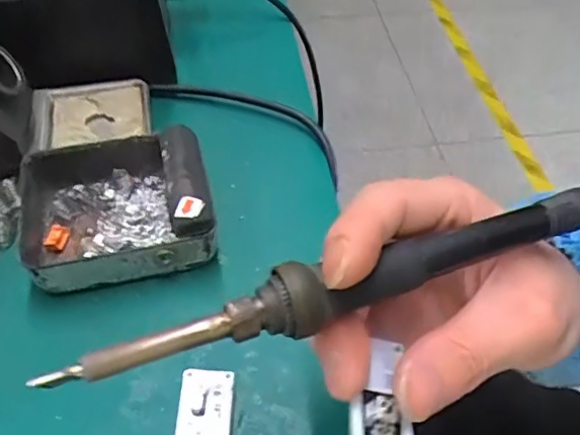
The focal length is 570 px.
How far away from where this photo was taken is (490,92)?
60.85 inches

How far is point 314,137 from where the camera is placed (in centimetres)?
35.6

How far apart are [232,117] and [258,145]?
0.031 meters

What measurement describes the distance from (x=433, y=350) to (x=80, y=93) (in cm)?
28.2

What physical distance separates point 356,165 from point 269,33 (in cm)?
97.9

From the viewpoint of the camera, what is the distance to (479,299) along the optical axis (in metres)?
0.197

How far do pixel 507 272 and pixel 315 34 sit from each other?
1956mm

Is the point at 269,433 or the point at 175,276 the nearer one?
the point at 269,433

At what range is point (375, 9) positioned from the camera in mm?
1628

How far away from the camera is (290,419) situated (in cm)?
25.0

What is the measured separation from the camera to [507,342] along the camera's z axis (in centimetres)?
18.7

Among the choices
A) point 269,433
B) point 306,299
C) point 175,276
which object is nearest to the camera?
point 306,299

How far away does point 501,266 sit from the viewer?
7.96 inches

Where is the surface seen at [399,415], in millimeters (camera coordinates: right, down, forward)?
(34, 62, 179)

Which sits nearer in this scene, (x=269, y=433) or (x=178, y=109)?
(x=269, y=433)

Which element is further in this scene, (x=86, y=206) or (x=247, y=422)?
(x=86, y=206)

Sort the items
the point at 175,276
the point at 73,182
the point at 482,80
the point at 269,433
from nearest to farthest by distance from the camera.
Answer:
the point at 269,433 < the point at 175,276 < the point at 73,182 < the point at 482,80

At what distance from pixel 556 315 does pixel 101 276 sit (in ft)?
0.658

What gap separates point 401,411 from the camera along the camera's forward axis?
18.0 cm

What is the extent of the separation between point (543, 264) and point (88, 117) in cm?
27.4

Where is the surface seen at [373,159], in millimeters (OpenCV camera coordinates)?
(204, -143, 1409)

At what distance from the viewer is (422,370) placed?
0.595 feet

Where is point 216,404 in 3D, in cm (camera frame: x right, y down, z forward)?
(-3.1, 7.8, 24.0)
